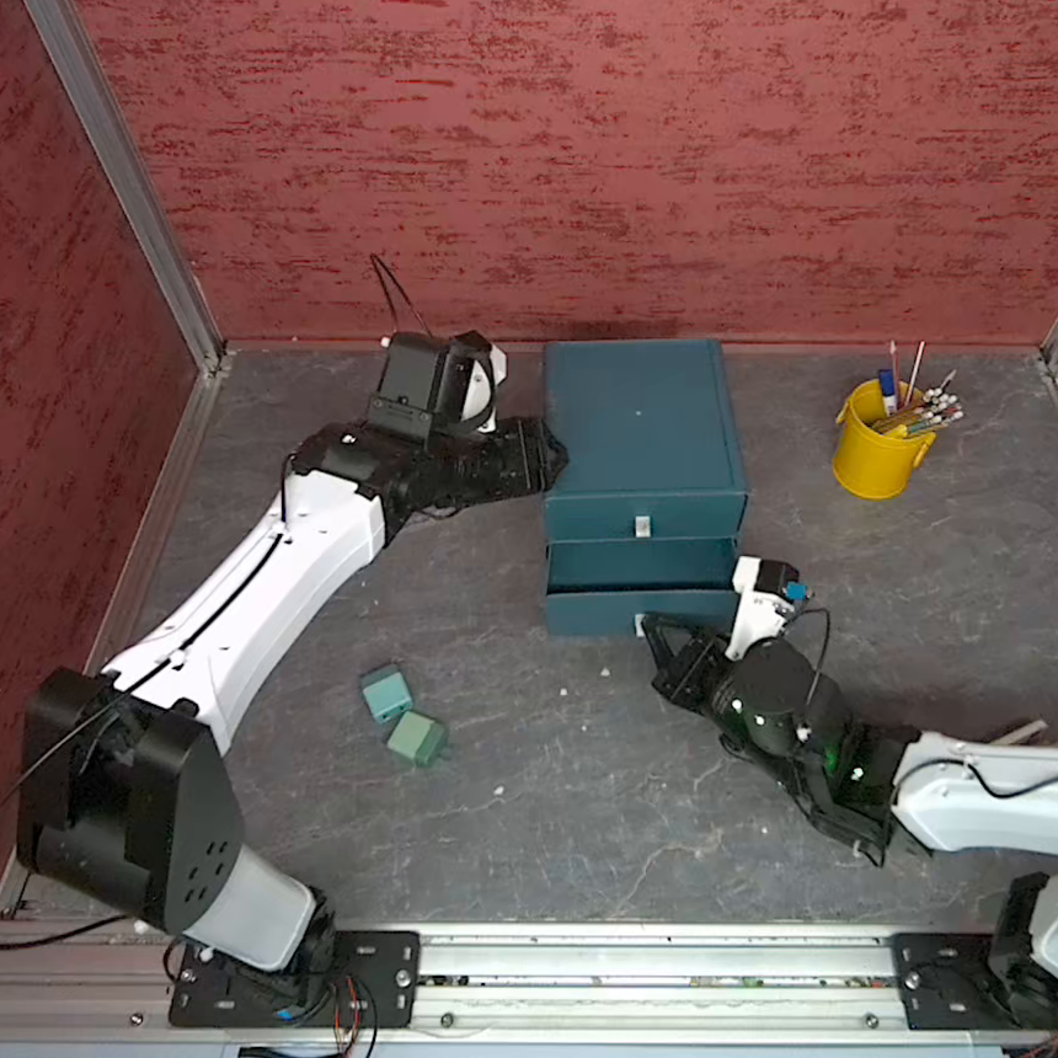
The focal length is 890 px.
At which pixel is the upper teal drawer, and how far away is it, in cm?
(593, 516), 82.8 cm
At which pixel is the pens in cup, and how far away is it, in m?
(922, 407), 0.949 m
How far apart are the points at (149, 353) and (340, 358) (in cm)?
23.4
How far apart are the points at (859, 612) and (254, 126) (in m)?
0.873
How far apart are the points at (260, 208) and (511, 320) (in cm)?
35.1
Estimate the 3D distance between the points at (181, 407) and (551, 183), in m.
0.600
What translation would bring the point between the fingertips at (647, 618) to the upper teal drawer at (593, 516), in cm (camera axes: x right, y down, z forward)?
-5.0, -9.4, 0.2
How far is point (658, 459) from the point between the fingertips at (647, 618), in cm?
14.7
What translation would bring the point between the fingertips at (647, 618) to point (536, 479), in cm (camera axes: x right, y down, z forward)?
-9.8, -13.3, -7.4
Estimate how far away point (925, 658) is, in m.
0.955
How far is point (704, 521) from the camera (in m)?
0.838
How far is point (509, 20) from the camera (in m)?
0.911
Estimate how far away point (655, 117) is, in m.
0.995
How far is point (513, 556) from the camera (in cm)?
102.0
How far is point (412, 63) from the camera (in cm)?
94.8
